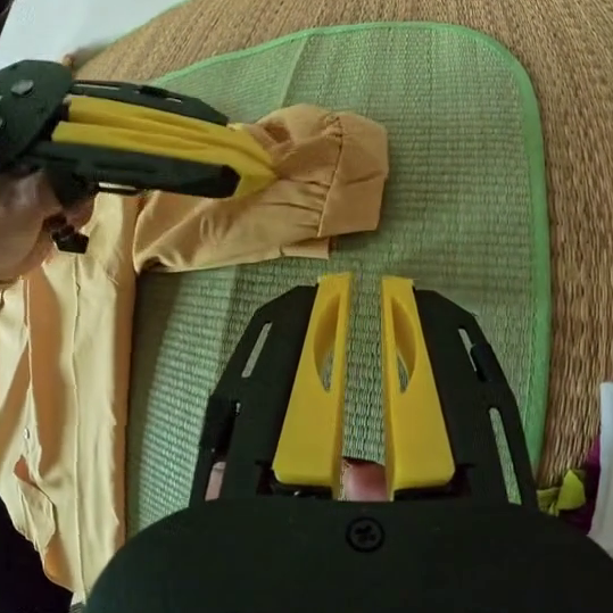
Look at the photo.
How far back from the lens is the surface at (209,93)? 16.1 in.
At what distance from the camera does the surface at (530,134) appear? 8.6 in.
In this picture, how far from the camera is the surface at (589,157)? 7.5 in.
What's the distance from my viewpoint to the surface at (595,119)? 7.5 in.
